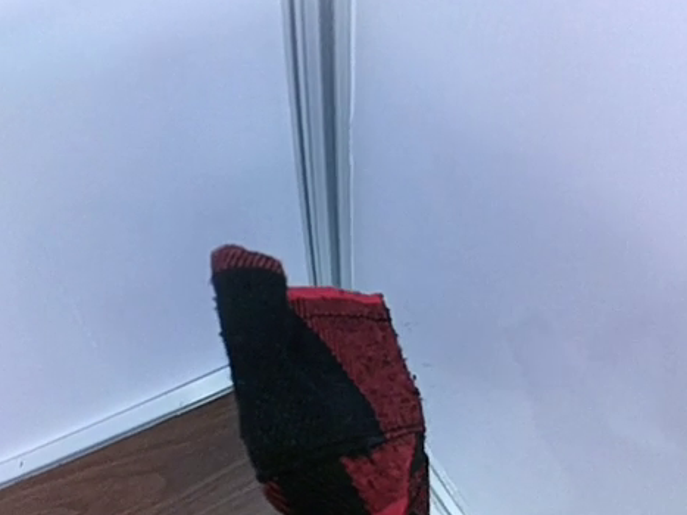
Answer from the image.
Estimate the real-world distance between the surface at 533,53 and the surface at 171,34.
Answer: 0.197 metres.
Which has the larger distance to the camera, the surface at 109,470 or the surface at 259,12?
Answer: The surface at 109,470.
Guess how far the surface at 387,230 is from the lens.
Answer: 0.330 metres.
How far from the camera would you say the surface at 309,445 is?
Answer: 0.072 metres.
